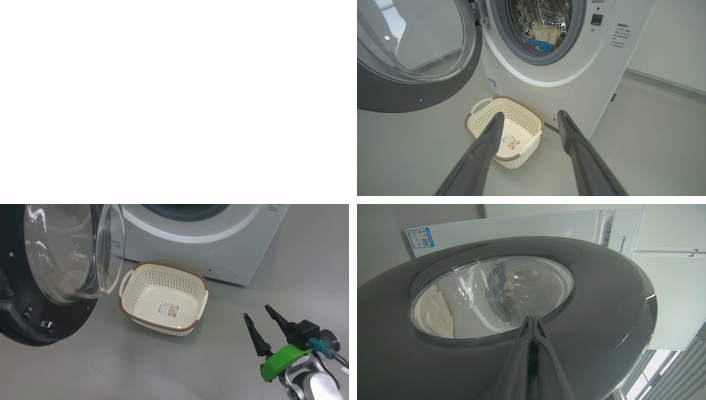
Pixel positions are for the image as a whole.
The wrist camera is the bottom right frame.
1. what is distance of the spot at (398, 251) to the camera
I need it in millimeters. Answer in a sentence.
In camera coordinates, the spot at (398, 251) has a depth of 530 mm.
2. what is distance of the spot at (401, 225) to the camera
I need it in millimeters. Answer in a sentence.
In camera coordinates, the spot at (401, 225) has a depth of 549 mm.
3. what is distance of the spot at (394, 249) to the camera
I need it in millimeters. Answer in a sentence.
In camera coordinates, the spot at (394, 249) has a depth of 513 mm.
4. what is distance of the spot at (388, 263) to the camera
I need it in millimeters. Answer in a sentence.
In camera coordinates, the spot at (388, 263) has a depth of 491 mm.
5. what is distance of the spot at (384, 221) to the camera
I need it in millimeters. Answer in a sentence.
In camera coordinates, the spot at (384, 221) has a depth of 483 mm.
